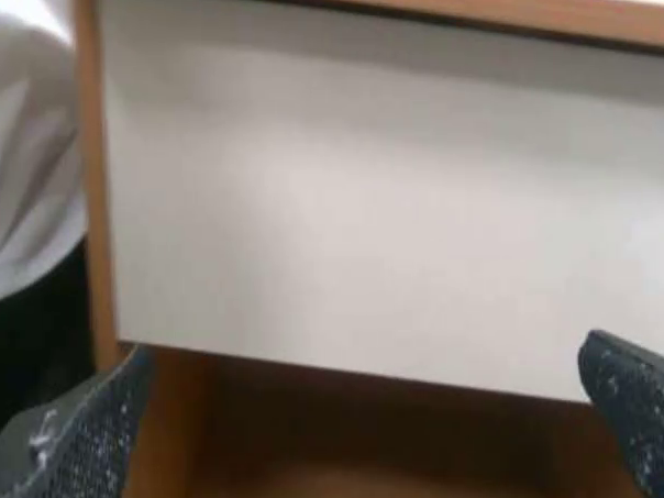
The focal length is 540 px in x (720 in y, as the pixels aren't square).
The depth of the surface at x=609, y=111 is twenty-seven centimetres.
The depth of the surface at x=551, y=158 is twenty-eight centimetres.
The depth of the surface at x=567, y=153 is twenty-eight centimetres.
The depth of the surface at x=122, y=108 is twenty-eight centimetres.
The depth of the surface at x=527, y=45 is twenty-six centimetres.
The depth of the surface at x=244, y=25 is twenty-six centimetres.
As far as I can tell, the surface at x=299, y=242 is twenty-nine centimetres from the camera.
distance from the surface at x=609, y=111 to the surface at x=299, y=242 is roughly sixteen centimetres
